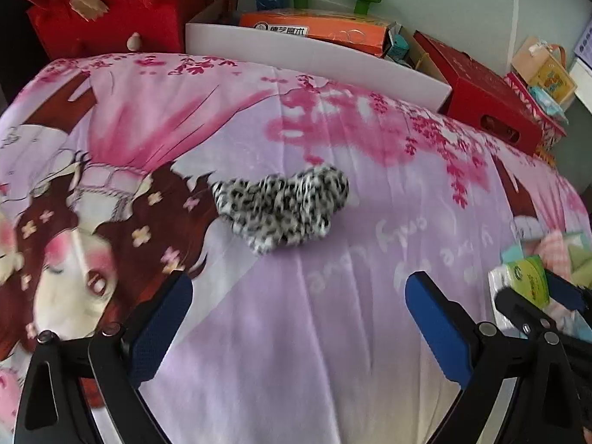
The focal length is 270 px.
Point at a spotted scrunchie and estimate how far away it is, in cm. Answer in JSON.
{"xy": [275, 211], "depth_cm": 16.1}
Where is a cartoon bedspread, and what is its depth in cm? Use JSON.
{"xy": [299, 355], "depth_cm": 13.8}
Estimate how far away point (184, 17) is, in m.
0.272
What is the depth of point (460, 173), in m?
0.274
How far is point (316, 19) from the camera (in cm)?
31.9
